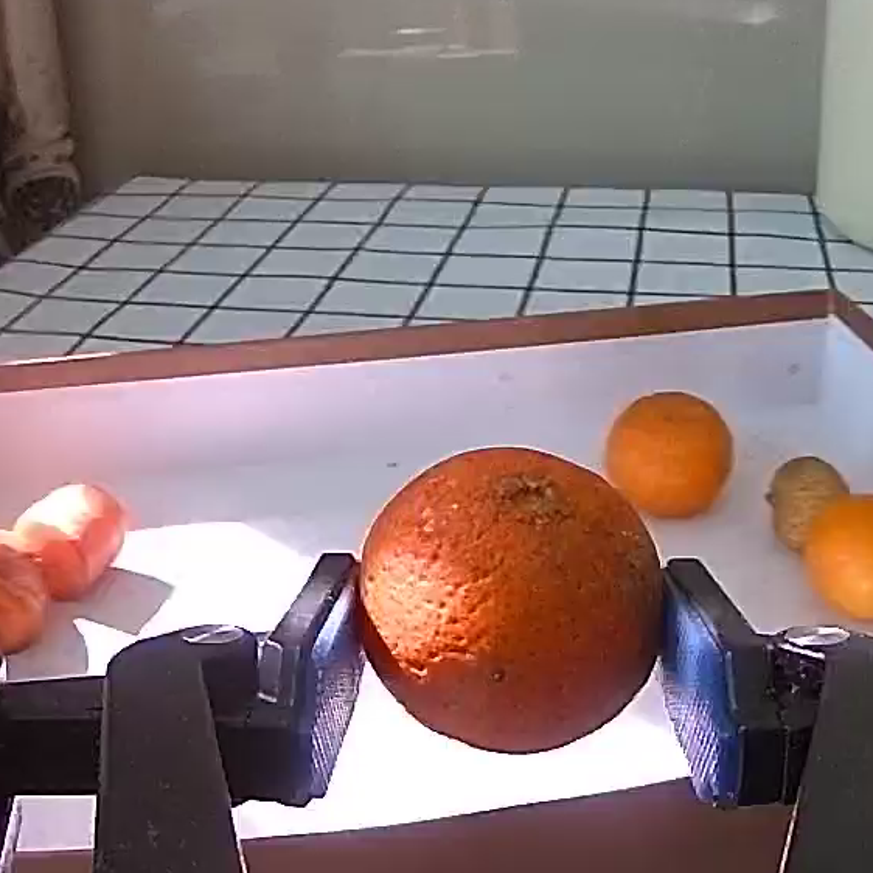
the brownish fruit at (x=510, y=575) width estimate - 4 cm
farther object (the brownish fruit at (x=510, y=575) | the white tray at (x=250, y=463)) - the white tray
